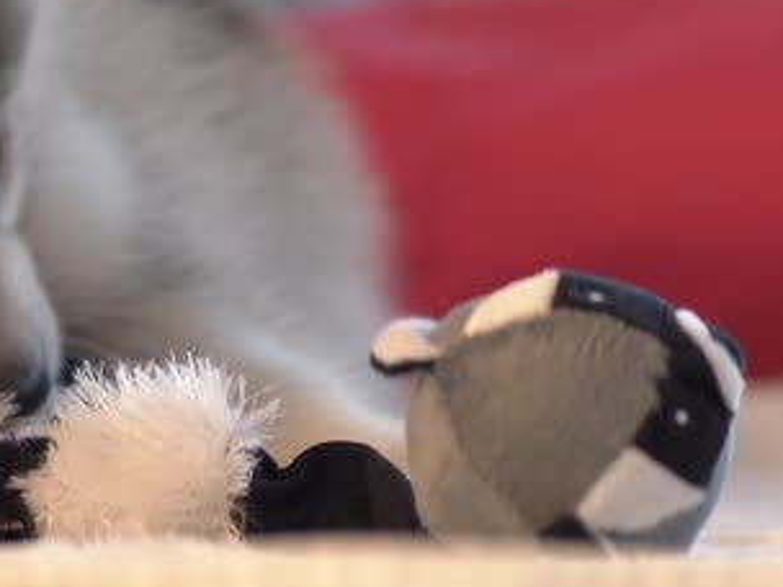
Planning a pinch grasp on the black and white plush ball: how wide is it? 8.0 centimeters
